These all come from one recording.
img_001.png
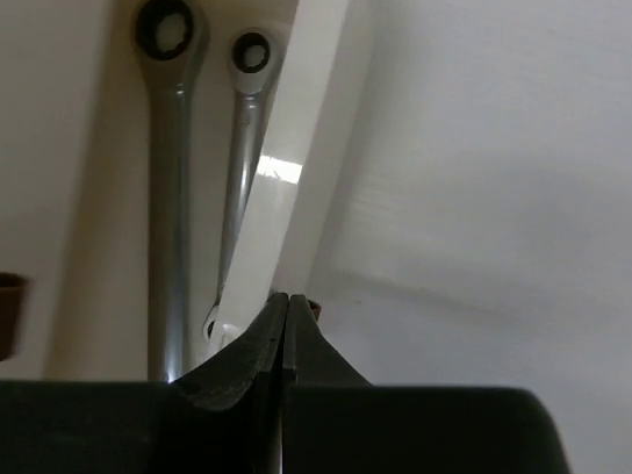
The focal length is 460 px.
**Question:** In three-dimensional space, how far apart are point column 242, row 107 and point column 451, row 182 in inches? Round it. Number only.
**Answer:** 4

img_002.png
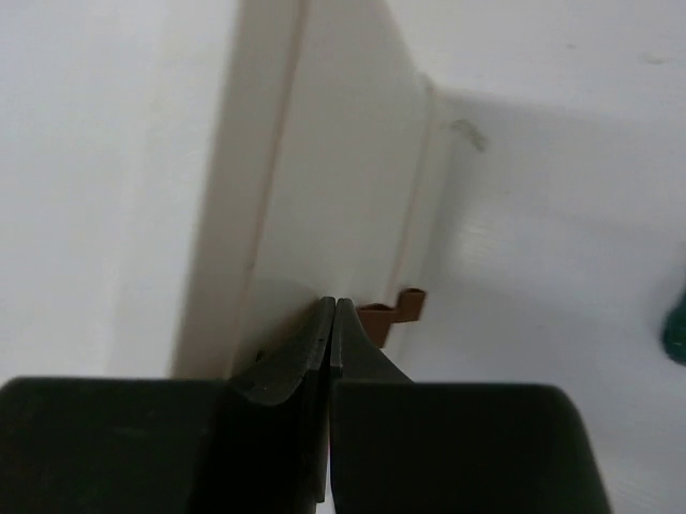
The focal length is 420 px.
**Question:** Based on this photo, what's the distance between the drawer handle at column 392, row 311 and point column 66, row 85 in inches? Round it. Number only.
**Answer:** 7

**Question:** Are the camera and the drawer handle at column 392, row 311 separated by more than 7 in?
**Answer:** yes

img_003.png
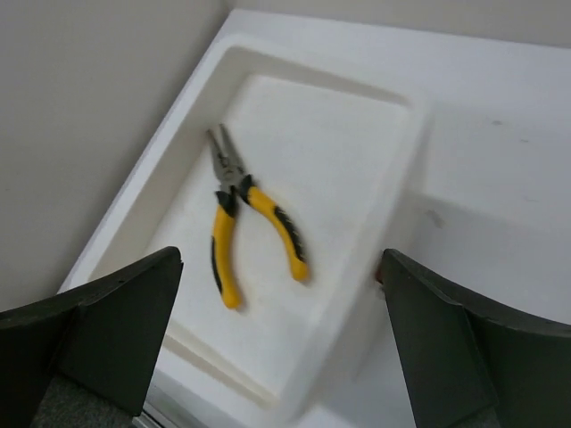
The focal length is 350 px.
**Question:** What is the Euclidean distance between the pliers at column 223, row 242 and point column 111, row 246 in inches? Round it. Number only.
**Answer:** 3

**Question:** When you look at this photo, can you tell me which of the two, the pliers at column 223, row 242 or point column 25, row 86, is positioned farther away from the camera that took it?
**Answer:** point column 25, row 86

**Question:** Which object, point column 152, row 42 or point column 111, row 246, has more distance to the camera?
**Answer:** point column 152, row 42

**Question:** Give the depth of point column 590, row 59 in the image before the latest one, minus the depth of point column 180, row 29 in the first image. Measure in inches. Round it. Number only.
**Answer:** 3

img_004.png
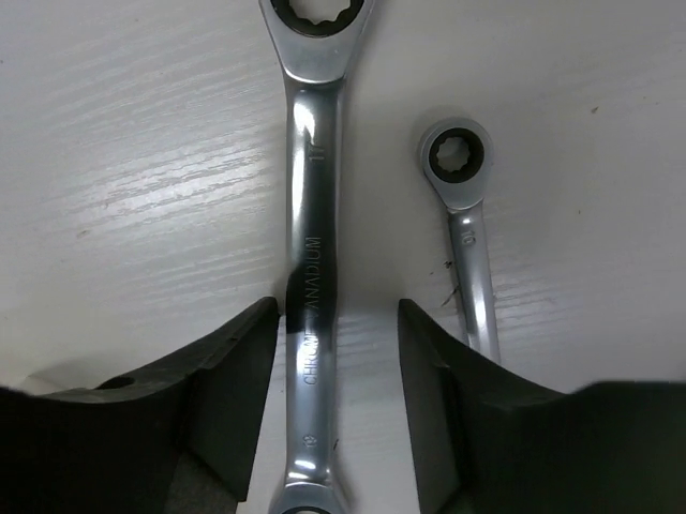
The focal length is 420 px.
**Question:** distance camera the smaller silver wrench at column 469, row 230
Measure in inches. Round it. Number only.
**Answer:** 5

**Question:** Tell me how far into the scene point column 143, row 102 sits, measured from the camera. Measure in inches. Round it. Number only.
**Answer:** 5

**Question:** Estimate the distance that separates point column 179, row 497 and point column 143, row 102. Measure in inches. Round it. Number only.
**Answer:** 4

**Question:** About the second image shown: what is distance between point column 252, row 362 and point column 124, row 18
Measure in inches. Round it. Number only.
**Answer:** 3

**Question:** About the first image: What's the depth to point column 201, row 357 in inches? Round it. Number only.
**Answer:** 9

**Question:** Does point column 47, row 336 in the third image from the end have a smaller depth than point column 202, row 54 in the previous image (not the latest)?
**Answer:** yes

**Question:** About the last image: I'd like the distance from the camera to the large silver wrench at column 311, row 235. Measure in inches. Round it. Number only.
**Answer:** 5

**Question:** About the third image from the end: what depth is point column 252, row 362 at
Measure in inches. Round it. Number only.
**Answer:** 4

